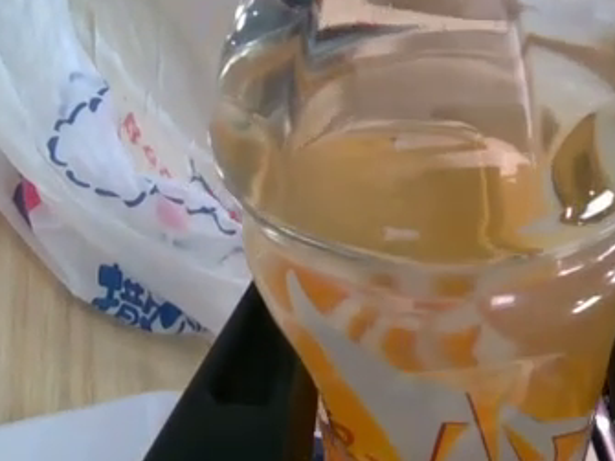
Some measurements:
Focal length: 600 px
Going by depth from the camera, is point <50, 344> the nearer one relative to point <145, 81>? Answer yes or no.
Yes
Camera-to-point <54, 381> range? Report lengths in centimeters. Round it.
21 centimetres
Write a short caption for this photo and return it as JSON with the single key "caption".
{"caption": "A clear plastic bottle of amber liquid in front of a white plastic bag on a wooden surface"}
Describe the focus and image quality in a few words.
Slightly soft and blurry, low resolution.
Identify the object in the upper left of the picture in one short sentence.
It is a white plastic bag with blue and red printing.
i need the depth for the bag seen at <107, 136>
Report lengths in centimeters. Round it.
20 centimetres
